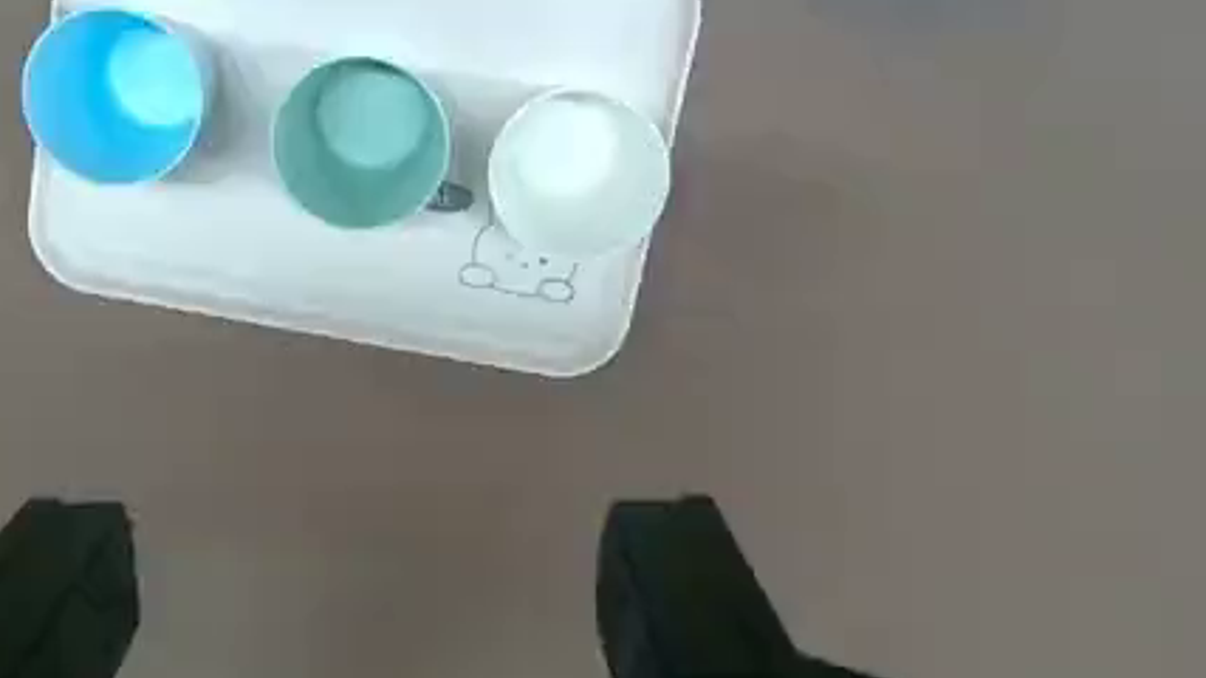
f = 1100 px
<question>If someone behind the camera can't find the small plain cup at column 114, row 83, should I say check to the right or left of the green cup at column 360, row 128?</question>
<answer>left</answer>
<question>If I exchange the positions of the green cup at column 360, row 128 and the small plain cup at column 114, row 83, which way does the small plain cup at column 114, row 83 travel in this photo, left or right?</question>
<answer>right</answer>
